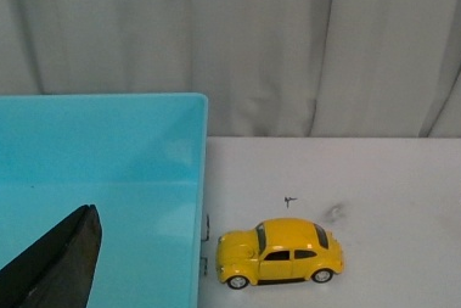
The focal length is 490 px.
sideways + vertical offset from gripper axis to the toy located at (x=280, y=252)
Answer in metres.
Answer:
right: 0.020 metres, down: 0.222 metres
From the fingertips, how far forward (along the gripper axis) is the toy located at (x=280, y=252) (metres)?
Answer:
0.197 metres
